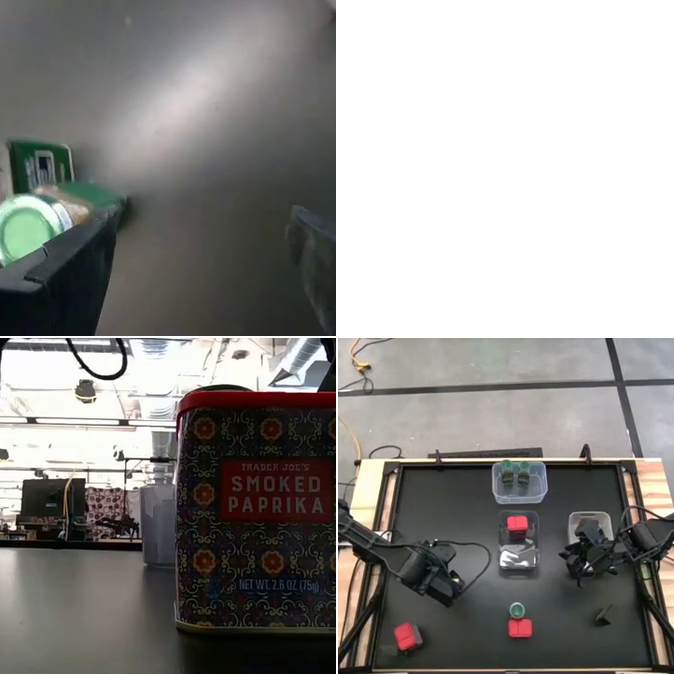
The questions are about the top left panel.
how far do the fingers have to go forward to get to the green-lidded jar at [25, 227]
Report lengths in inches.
2.4 in

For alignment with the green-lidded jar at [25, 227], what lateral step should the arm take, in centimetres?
left 9.9 cm

